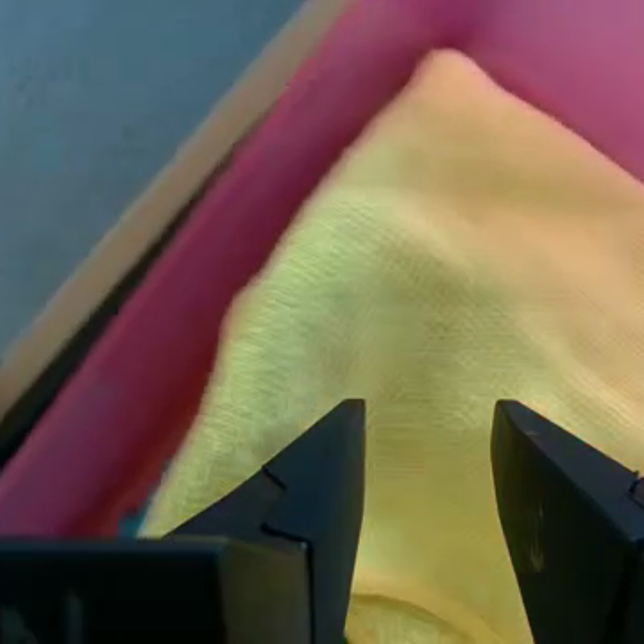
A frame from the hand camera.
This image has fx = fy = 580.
Operator: Where is the folded yellow towel at [555, 306] vertically relative to where my hand is pointing, in the wrist camera image?
Robot: up 13 millimeters
Operator: Tell me how much farther the gripper must advance to line up with the folded yellow towel at [555, 306].
Robot: ~36 millimeters
Operator: Figure out whether the folded yellow towel at [555, 306] lies left or right of the hand.
Robot: right
